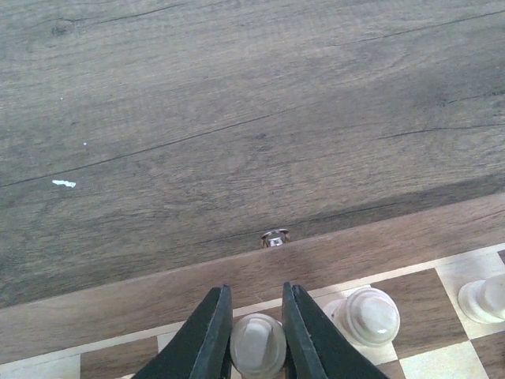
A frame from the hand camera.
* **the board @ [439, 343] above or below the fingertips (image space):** below
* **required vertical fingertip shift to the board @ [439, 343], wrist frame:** 3.5 cm down
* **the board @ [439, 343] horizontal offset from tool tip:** 7.3 cm right
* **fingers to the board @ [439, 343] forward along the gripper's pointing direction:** 1.4 cm
